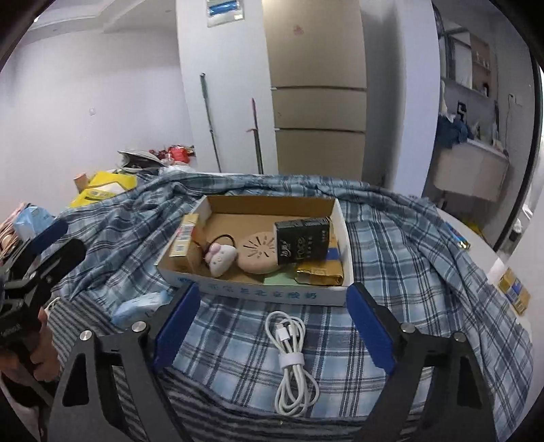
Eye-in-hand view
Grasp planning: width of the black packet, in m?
0.062m

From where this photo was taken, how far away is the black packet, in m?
0.232m

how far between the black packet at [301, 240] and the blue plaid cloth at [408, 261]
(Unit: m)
0.180m

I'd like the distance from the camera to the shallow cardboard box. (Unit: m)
0.381m

